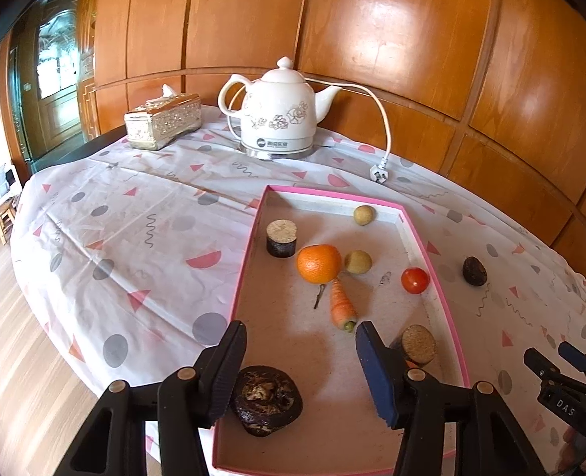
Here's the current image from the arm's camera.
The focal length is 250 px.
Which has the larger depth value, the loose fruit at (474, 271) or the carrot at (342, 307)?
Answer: The loose fruit is more distant.
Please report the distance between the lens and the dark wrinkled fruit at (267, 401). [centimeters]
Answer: That's 12.6 cm.
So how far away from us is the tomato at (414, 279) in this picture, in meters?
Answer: Around 0.223 m.
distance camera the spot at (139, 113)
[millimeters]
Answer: 411 mm or so.
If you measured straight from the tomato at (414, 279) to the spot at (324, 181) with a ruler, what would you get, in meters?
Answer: It comes to 0.216 m.
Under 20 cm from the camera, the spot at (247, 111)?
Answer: No
